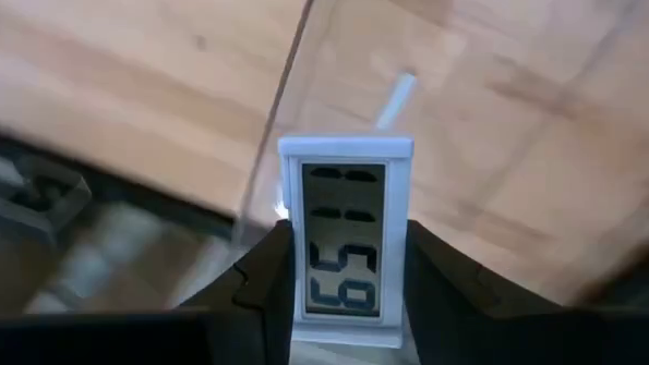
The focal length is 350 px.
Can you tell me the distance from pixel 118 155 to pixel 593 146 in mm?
325

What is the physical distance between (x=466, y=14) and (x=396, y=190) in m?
0.14

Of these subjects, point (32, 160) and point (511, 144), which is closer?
point (511, 144)

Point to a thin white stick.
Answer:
[395,96]

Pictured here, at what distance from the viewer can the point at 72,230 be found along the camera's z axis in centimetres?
25.4

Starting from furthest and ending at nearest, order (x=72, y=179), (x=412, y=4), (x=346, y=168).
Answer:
(x=72, y=179) → (x=412, y=4) → (x=346, y=168)

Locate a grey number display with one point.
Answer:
[346, 228]

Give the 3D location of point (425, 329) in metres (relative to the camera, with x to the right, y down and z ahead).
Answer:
(0.023, 0.034, 0.082)

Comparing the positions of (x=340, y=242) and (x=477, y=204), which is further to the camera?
(x=477, y=204)

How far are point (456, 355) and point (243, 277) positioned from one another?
1.71 inches

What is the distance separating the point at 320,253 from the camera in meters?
0.10

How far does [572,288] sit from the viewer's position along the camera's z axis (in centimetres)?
29.4

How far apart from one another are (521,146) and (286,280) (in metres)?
0.21

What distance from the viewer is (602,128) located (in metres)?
0.22

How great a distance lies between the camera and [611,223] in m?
0.26

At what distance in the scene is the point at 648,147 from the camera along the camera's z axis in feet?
0.72

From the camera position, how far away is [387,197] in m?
0.09

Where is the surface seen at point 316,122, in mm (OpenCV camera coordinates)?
(-5, -39, 231)

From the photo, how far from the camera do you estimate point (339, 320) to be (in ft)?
0.34
